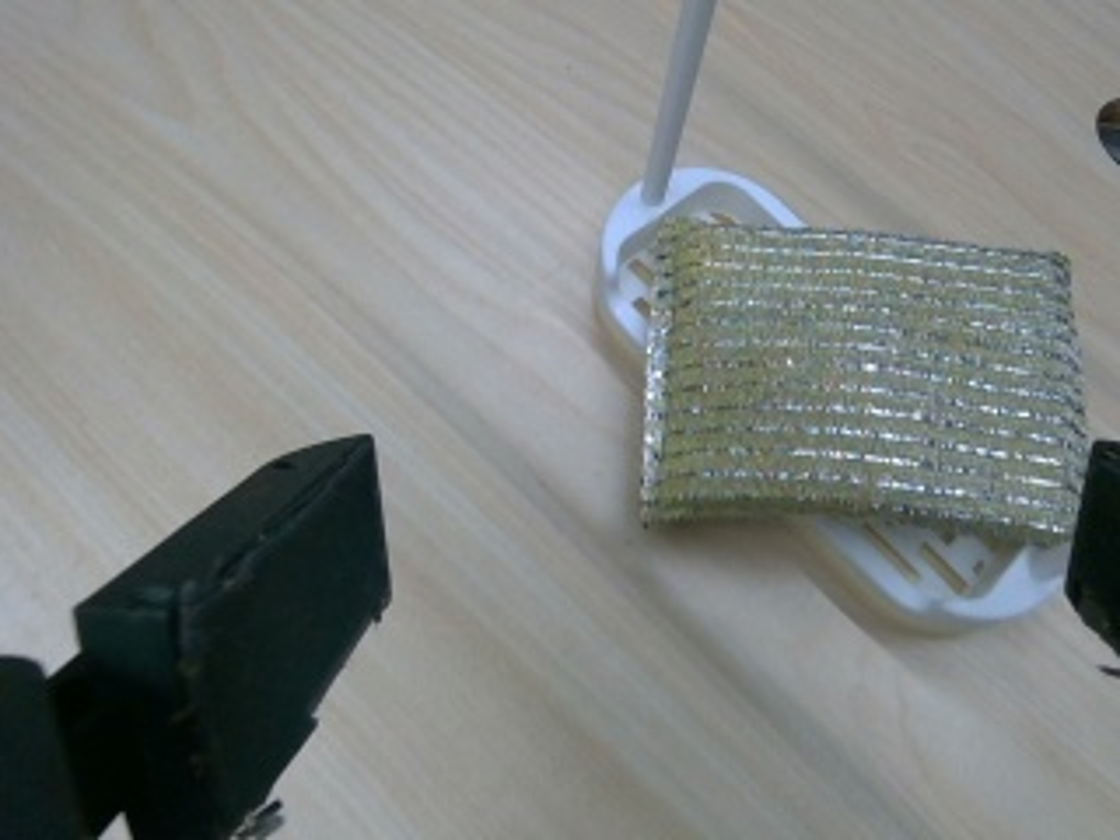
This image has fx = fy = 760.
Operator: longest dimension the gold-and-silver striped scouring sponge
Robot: Approximately 121 mm
